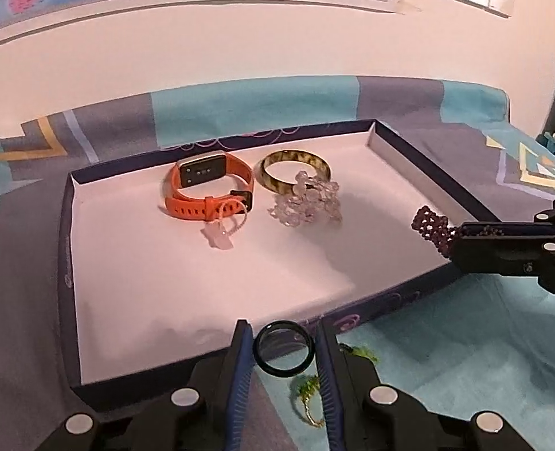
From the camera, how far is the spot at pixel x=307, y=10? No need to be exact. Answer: 35cm.
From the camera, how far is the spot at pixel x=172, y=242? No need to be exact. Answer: 23cm.
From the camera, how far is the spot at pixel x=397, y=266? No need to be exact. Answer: 23cm.
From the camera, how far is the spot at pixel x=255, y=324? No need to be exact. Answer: 19cm.
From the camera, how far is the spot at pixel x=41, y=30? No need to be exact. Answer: 24cm.
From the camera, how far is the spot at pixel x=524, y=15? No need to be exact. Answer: 46cm.
